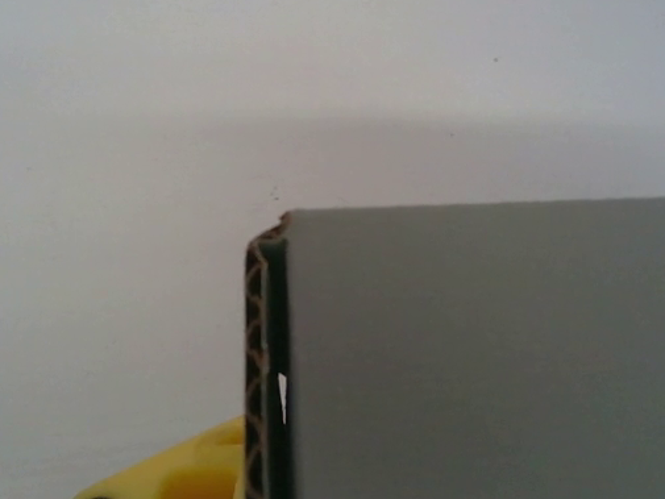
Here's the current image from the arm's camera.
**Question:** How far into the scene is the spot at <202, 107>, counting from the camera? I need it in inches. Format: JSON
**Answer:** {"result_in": 10.9}

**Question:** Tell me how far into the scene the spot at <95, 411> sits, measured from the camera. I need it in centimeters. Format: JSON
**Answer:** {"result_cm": 19.3}

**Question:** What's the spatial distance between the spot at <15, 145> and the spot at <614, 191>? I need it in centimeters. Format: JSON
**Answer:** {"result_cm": 33.1}

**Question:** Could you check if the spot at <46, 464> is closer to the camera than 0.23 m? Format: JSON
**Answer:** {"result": true}

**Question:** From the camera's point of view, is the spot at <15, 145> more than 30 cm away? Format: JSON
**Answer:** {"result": false}

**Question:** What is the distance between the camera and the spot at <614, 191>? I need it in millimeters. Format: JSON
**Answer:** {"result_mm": 318}

